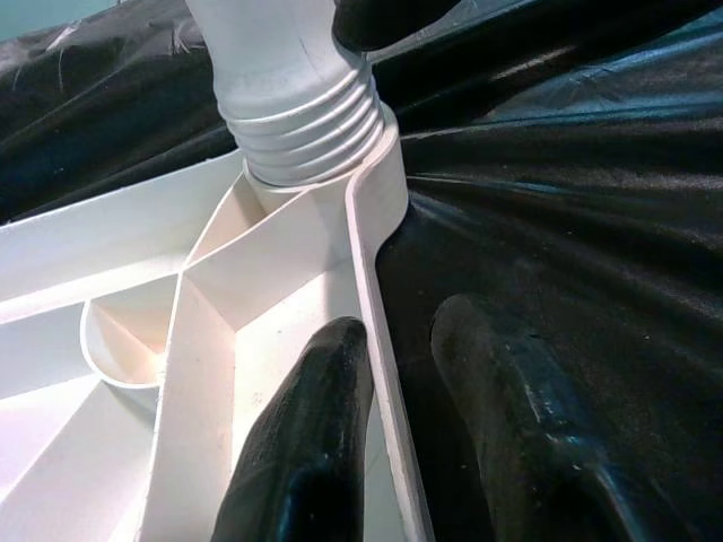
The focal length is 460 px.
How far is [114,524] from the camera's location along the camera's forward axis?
0.444 ft

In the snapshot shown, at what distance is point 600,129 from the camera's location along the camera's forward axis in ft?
0.600

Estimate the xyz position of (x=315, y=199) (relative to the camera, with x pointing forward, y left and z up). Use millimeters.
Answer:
(164, 19, 26)

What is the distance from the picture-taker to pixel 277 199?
170 millimetres

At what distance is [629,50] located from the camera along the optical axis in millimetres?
210

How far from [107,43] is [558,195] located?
0.263 metres

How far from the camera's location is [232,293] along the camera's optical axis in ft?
0.567

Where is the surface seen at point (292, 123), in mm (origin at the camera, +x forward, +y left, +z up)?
(148, 25, 48)

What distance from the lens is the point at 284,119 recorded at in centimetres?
14.6

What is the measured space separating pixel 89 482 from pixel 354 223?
111 mm

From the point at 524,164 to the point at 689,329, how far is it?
0.090 m

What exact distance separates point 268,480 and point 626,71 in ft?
0.737

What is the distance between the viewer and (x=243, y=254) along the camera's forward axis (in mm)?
167

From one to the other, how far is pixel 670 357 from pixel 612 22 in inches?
6.76

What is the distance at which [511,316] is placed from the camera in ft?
0.275

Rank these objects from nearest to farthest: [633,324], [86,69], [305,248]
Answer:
[633,324], [305,248], [86,69]

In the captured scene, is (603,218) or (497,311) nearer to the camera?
(497,311)

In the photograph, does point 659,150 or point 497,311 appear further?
point 659,150

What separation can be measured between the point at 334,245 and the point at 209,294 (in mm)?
50

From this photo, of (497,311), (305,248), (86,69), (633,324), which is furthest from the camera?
(86,69)

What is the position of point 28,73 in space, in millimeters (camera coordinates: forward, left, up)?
(262, 197, 115)

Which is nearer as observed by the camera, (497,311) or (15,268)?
(497,311)

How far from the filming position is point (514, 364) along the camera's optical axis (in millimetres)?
68
